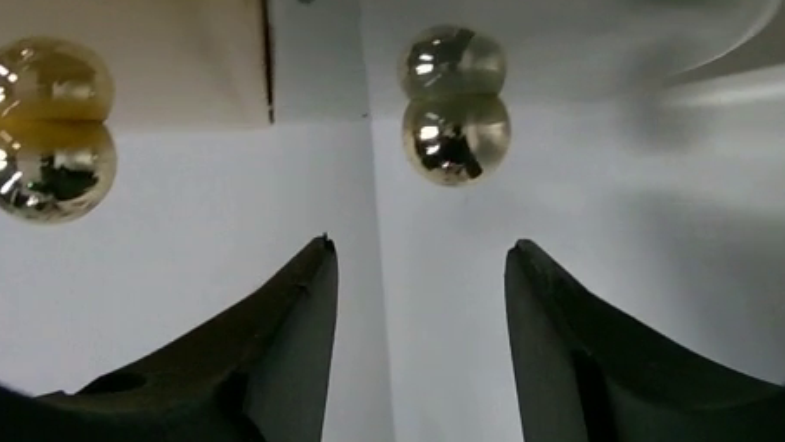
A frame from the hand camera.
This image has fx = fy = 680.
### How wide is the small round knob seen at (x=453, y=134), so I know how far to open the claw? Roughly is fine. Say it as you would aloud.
two centimetres

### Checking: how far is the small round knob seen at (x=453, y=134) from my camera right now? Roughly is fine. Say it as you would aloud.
fourteen centimetres

